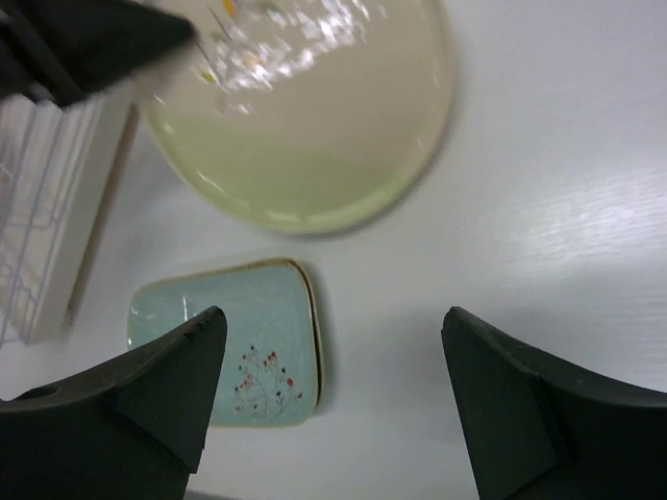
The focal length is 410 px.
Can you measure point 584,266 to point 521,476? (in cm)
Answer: Around 20.5cm, point to point.
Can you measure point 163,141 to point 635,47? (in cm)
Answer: Around 30.1cm, point to point.
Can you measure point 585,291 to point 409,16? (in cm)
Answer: Around 19.8cm, point to point.
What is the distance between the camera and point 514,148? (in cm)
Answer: Close to 27.4cm.
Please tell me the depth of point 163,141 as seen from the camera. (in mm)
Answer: 276mm.
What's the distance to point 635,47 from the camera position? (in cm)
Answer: Estimated at 24.1cm.
